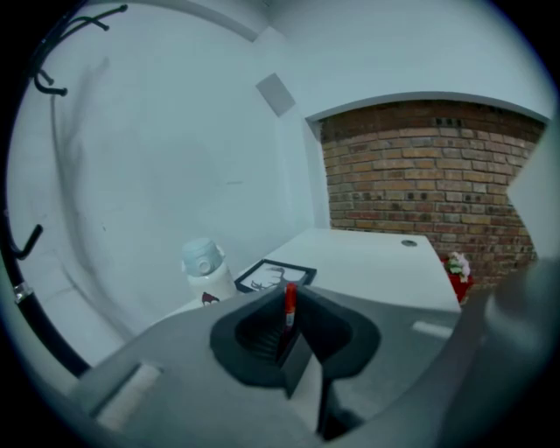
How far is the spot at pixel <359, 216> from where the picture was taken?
0.744 metres
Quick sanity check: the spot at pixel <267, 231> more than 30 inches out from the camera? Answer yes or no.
no
